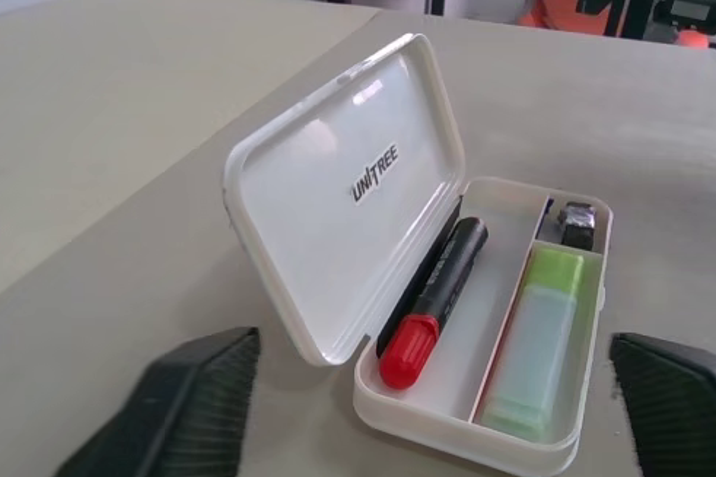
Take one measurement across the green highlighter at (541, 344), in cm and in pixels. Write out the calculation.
Real span ≈ 2.7 cm
Opposite edges: (506, 337), (566, 349)
Span in pixels = sqrt((566 - 506)^2 + (349 - 337)^2) = 61 px
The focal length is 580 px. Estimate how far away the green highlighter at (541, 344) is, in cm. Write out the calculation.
Depth = focal length * real span / span in pixels = 580 * 2.7 / 61 = 25.7 cm
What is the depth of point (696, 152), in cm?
44.8
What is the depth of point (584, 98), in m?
0.539
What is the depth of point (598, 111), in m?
0.511
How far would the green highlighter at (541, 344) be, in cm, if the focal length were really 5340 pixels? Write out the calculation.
Depth = focal length * real span / span in pixels = 5340 * 2.7 / 61 = 236.4 cm
